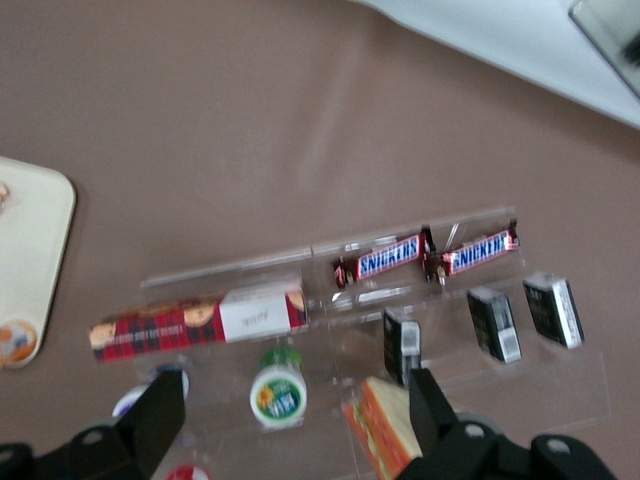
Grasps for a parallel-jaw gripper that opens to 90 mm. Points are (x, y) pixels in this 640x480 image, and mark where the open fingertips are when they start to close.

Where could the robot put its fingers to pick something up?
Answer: [[516, 299], [578, 305]]

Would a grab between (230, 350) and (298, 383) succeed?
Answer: No

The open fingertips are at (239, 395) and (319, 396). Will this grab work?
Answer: Yes

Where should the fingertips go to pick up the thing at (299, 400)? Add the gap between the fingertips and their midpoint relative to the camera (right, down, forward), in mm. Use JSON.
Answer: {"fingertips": [[243, 383], [315, 389]], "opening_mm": 75, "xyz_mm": [-46, 153, 402]}

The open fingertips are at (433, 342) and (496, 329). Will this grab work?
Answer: No

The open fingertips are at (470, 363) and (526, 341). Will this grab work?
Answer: Yes

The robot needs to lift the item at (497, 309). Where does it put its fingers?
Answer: [[459, 334], [522, 319]]

